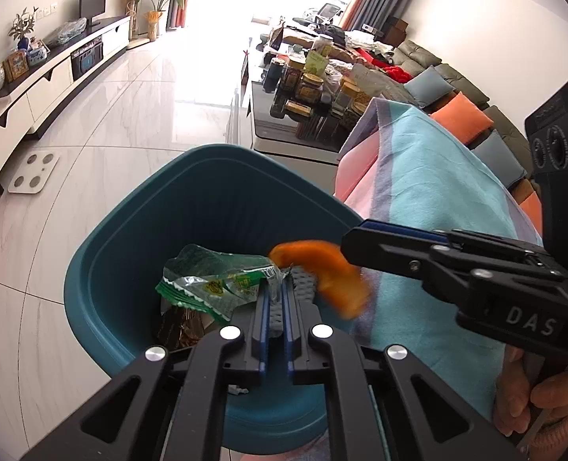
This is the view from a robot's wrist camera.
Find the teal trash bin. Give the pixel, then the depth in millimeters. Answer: 122,236, 137 mm
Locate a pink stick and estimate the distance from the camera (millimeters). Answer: Not in frame
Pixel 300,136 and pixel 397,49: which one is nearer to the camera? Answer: Pixel 300,136
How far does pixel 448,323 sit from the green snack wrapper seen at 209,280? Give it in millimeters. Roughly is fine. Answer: 133 mm
